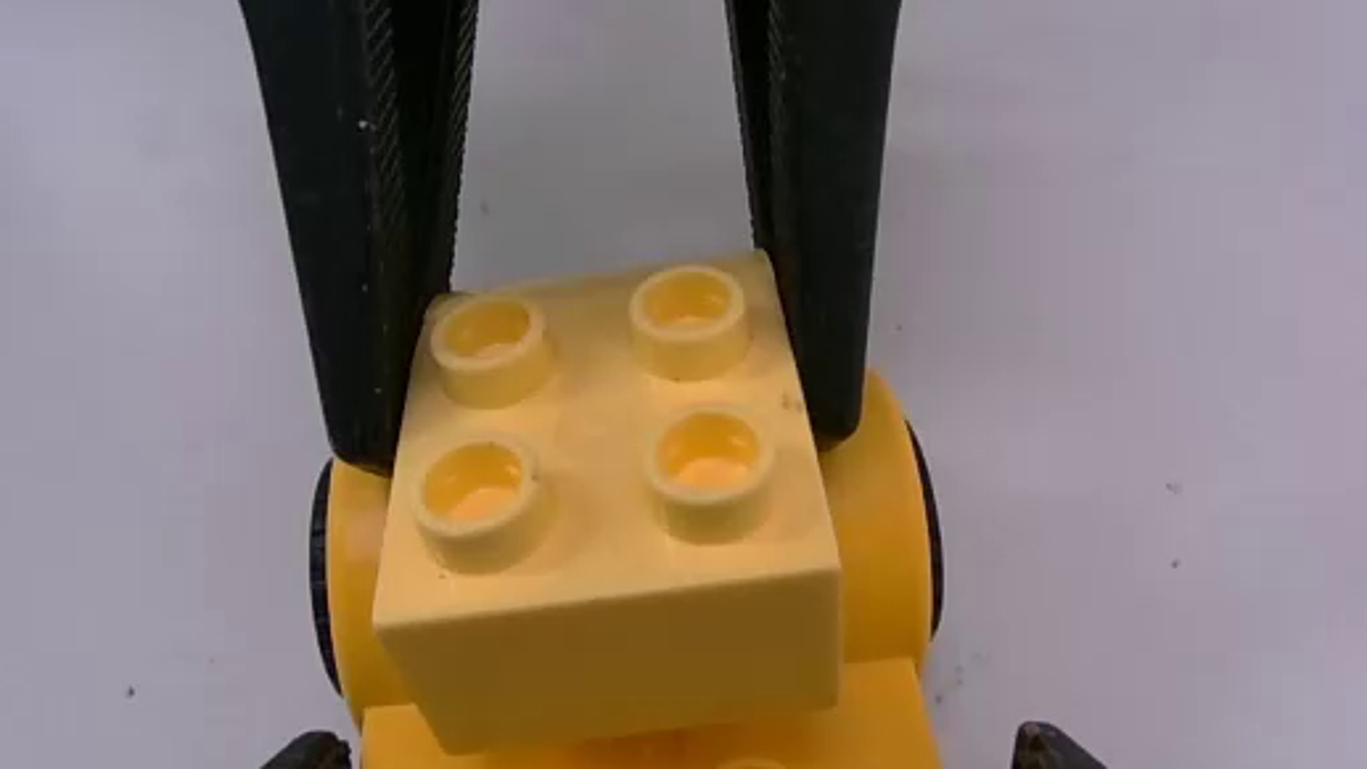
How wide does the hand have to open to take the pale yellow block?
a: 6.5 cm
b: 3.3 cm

b: 3.3 cm

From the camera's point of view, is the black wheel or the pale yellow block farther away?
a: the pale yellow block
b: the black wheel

b: the black wheel

